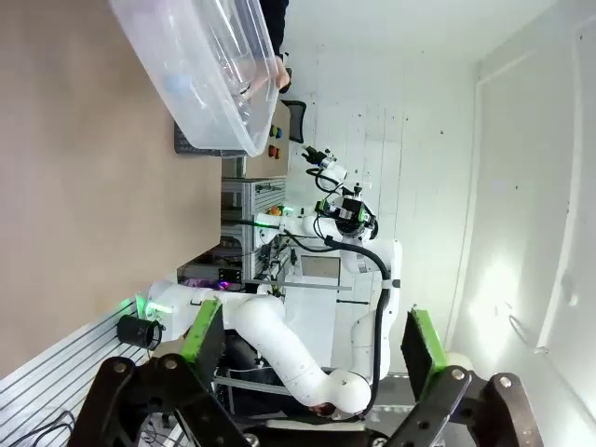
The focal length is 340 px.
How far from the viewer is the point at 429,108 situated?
3399mm

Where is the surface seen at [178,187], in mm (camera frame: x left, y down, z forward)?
(307, -104, 822)

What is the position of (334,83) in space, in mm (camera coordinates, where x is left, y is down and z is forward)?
(-408, -1626, 3544)

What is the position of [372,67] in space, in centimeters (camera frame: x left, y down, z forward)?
(-83.6, -180.3, 343.7)

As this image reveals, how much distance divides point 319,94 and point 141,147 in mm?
3292

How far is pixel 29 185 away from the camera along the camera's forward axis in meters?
0.37

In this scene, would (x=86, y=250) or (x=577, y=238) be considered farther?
(x=577, y=238)

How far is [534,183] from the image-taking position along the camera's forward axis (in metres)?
2.23

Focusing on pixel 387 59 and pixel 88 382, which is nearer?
pixel 88 382

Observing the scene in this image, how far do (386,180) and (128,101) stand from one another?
3.30m

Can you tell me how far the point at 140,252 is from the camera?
2.201 ft

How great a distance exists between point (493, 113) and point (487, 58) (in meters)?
0.68

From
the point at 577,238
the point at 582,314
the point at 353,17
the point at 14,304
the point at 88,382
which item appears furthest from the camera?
the point at 353,17

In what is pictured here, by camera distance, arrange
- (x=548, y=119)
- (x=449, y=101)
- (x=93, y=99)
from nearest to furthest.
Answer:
(x=93, y=99) < (x=548, y=119) < (x=449, y=101)

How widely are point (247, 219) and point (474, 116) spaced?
2.89 metres

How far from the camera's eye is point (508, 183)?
2.64 meters

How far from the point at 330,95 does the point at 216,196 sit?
2.93 m

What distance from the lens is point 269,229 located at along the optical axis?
82.46 inches

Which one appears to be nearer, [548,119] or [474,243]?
[548,119]

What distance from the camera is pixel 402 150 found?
3522 mm

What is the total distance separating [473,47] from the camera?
288.0 centimetres

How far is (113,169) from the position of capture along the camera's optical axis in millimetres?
561

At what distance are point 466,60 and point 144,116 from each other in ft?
12.38
